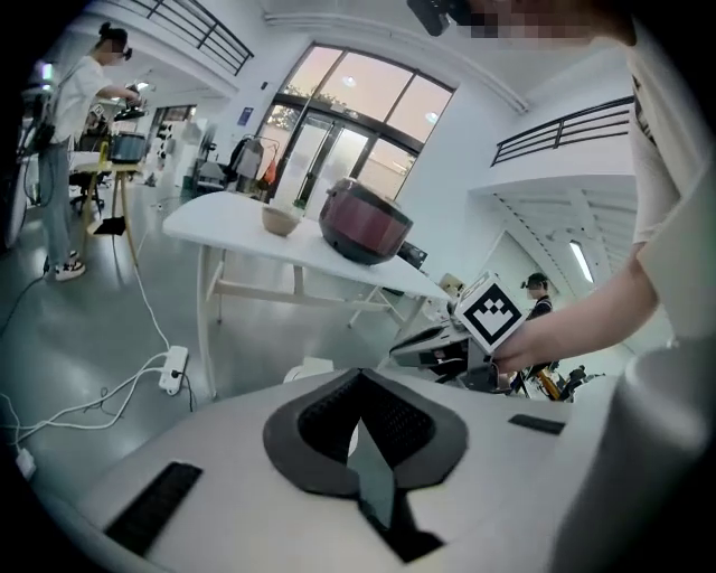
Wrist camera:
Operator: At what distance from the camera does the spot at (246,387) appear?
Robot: 0.66 m
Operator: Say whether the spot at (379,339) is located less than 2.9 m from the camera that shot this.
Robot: yes
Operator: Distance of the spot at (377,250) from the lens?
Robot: 0.48 m
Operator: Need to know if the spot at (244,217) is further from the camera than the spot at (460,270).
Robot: no
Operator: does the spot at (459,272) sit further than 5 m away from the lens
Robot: no
